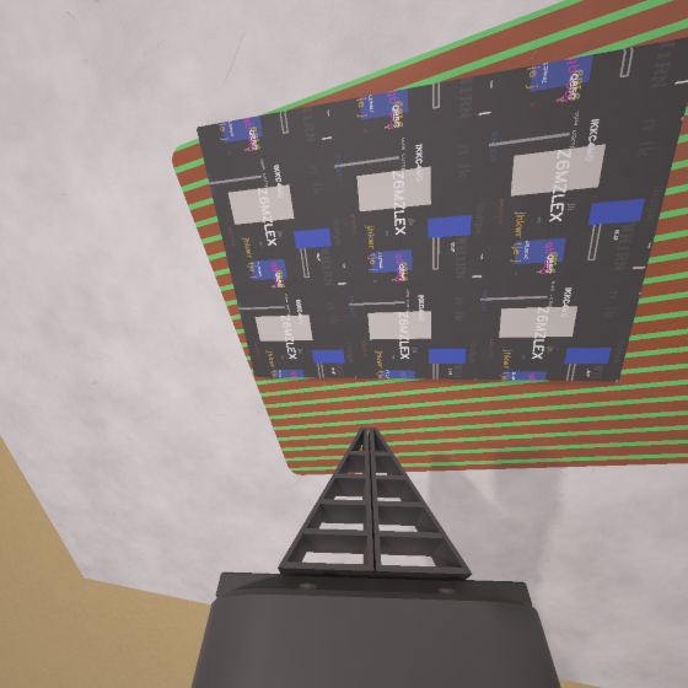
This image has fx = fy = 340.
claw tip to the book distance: 13 cm
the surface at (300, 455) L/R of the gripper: left
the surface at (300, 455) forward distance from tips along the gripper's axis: 8 cm
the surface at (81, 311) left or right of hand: left
